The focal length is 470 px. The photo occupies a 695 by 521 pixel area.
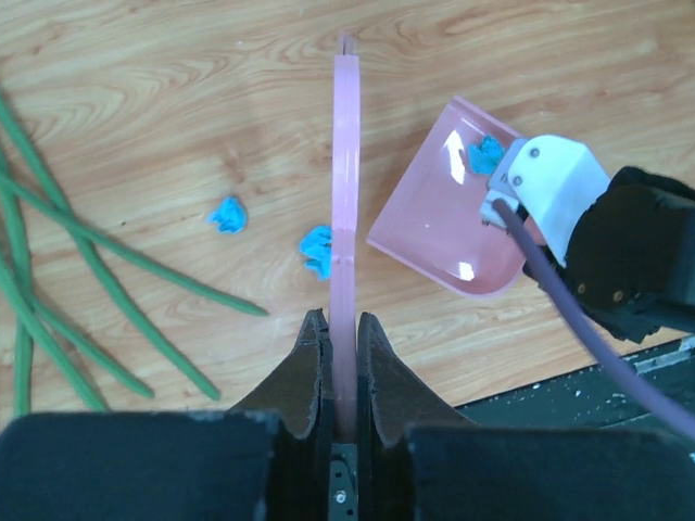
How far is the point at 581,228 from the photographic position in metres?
0.217

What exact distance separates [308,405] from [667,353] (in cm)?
52.5

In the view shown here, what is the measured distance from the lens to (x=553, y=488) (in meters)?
0.030

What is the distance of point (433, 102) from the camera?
0.454 meters

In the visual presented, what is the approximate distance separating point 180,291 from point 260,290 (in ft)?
0.247

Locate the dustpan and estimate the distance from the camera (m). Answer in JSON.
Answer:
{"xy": [431, 217], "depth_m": 0.420}

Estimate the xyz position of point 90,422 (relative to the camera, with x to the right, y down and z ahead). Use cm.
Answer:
(-1.8, 1.2, 3.3)

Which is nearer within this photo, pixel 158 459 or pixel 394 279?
pixel 158 459

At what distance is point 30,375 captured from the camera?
445mm

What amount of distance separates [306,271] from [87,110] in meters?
0.255

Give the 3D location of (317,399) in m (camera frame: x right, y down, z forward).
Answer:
(-0.005, 0.024, 0.080)

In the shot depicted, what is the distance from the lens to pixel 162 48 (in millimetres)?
440

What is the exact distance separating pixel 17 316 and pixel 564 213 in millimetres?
473

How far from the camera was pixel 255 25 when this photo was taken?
443mm

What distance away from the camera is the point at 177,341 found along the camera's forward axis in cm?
45.1

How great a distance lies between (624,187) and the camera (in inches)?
7.79

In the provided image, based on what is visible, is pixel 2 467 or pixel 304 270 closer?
pixel 2 467

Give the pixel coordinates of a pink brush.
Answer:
(346, 163)

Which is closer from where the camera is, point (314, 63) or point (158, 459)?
point (158, 459)
